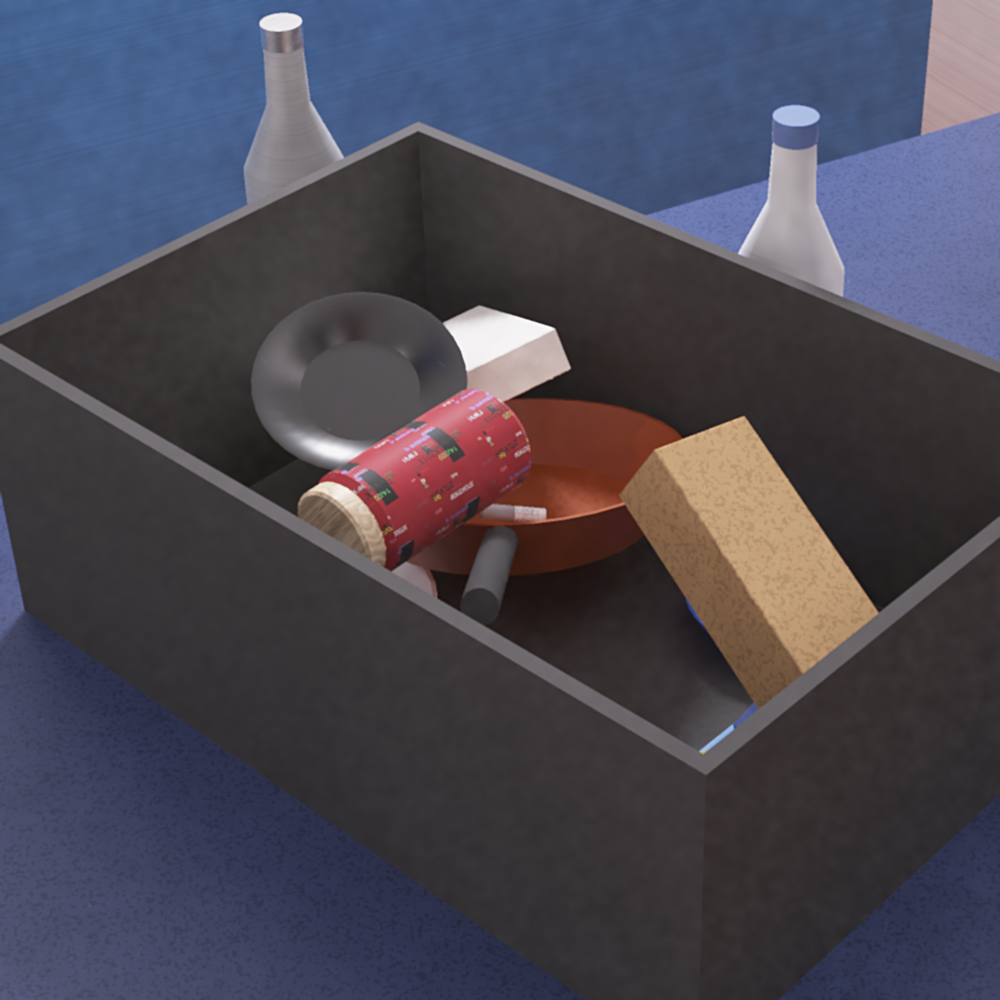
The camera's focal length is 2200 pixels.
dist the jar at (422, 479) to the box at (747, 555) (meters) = 0.20
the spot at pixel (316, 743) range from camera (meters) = 1.31
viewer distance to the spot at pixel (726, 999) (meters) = 1.17
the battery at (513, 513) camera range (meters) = 1.47
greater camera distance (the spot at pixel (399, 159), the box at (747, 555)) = spot at pixel (399, 159)
